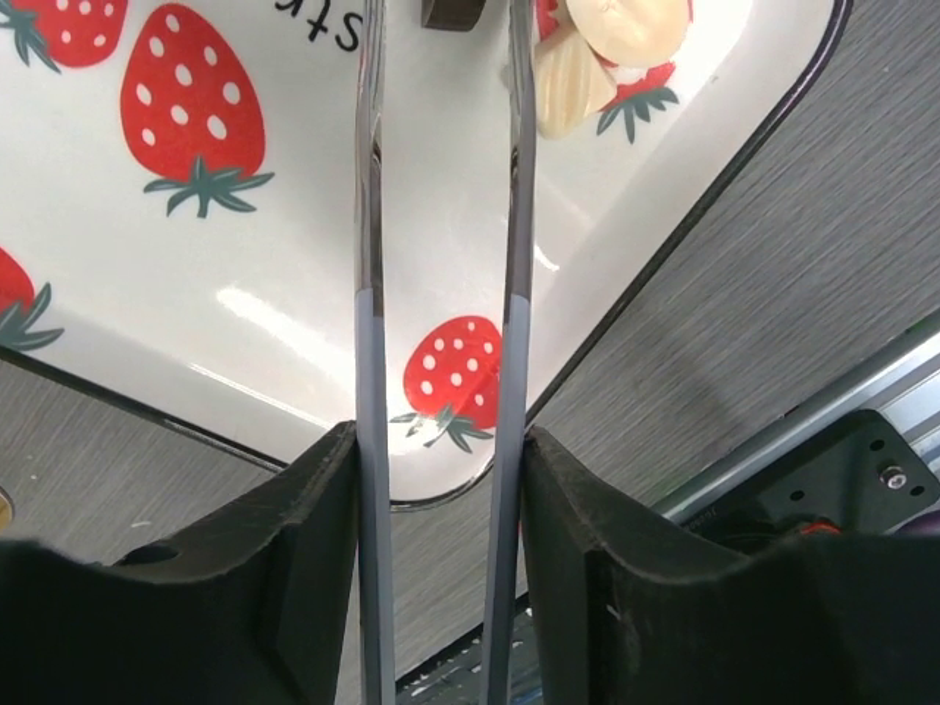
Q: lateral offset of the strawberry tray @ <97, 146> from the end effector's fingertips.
Around 11.4 centimeters left.

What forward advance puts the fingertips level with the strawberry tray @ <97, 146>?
10.7 centimeters ahead.

